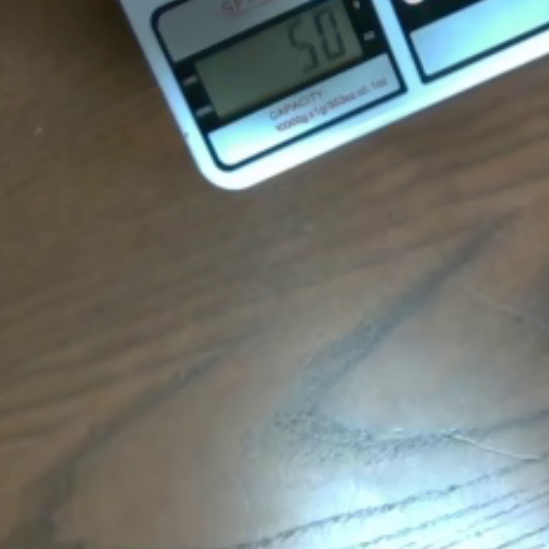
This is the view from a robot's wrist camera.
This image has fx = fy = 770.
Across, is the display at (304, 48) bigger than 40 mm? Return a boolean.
false
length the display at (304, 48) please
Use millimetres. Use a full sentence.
Based on the photo, the length of the display at (304, 48) is estimated at 51 mm.
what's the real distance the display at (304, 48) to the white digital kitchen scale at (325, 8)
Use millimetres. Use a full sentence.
Measured point to point, the display at (304, 48) and the white digital kitchen scale at (325, 8) are 14 mm apart.
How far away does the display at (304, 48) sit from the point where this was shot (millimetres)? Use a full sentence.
In camera coordinates, the display at (304, 48) has a depth of 249 mm.
